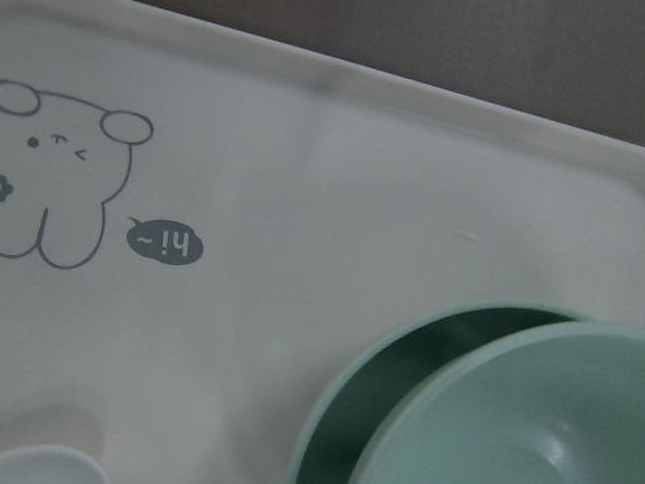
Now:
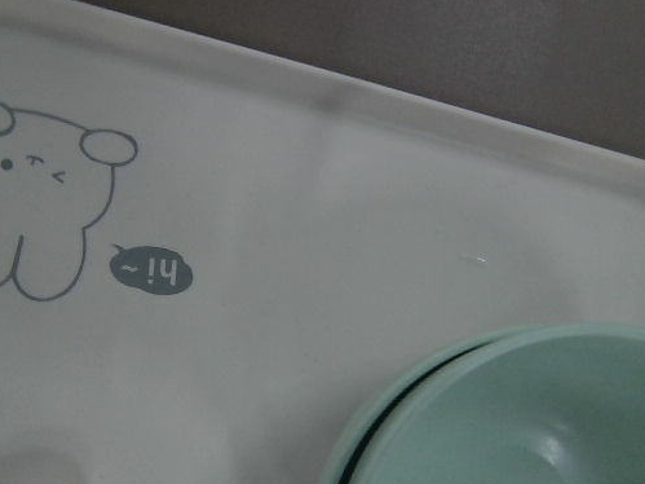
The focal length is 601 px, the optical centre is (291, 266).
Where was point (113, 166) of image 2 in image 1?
[130, 145]
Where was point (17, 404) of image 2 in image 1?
[41, 363]
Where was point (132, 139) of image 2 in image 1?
[148, 119]
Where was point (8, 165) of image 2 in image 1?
[34, 143]
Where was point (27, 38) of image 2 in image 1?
[52, 26]
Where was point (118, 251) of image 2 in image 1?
[134, 224]
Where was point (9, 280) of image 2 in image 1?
[35, 249]
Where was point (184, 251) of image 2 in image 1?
[195, 225]
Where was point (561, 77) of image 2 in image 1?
[551, 64]
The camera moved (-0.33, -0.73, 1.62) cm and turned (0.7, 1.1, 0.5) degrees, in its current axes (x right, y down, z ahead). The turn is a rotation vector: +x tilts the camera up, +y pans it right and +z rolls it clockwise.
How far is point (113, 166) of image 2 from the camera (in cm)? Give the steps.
Match in image 1: (130, 145)
Lens distortion: small
With the camera's turn undone = (130, 145) rotated by (-0.7, -1.1, -0.5) degrees = (117, 153)
Shift in y = 153 − 166 = -13 px
Pixels from centre = 153 − 266 = -113 px
Depth = (focal length × move down − pixels from centre × move ahead) ÷ shift = (601 × (-0.73) − (-113) × 1.62) ÷ (-13) = (-438.73 − (-183.06)) ÷ (-13) = -255.67 ÷ (-13) = 19.7 cm
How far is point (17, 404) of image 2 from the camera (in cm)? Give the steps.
Match in image 1: (41, 363)
Lens distortion: small
With the camera's turn undone = (41, 363) rotated by (-0.7, -1.1, -0.5) degrees = (28, 374)
Shift in y = 374 − 404 = -30 px
Pixels from centre = 374 − 266 = 108 px
Depth = (focal length × move down − pixels from centre × move ahead) ÷ shift = (601 × (-0.73) − 108 × 1.62) ÷ (-30) = (-438.73 − 174.96) ÷ (-30) = -613.69 ÷ (-30) = 20.5 cm
